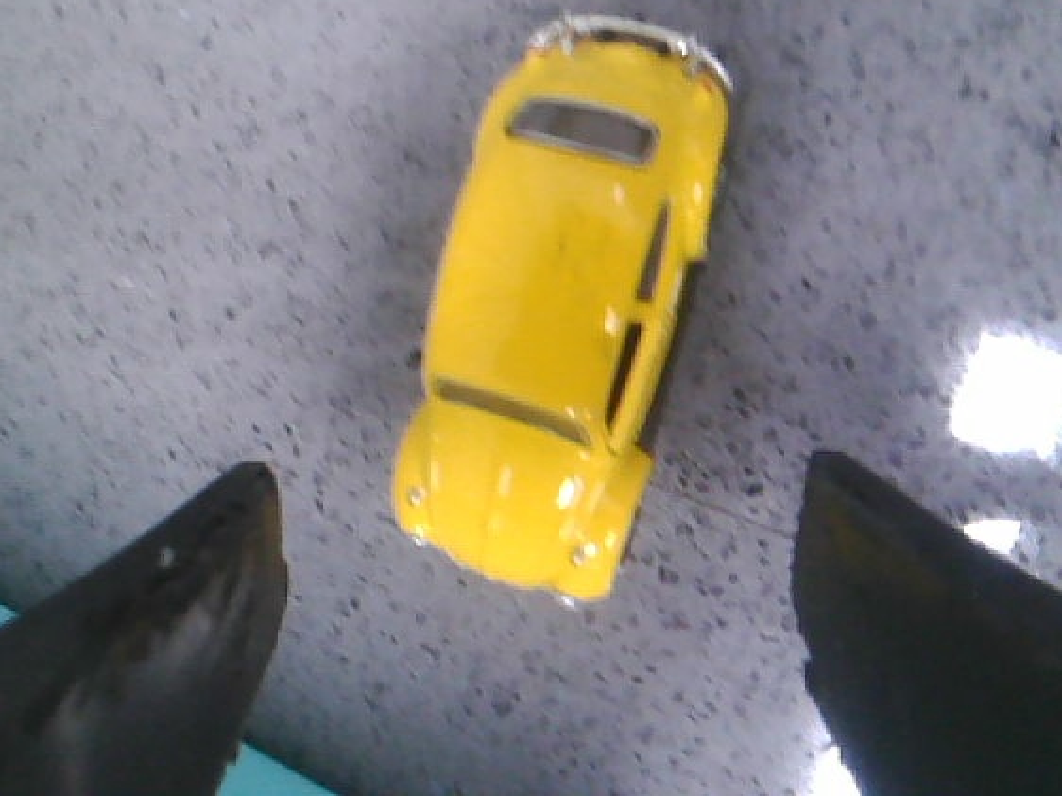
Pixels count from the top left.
To grasp the yellow beetle at pixel <581, 218>, what opening width is needed in cm? 4.3 cm
What is the maximum extent of the yellow beetle at pixel <581, 218> in cm? 10.6 cm
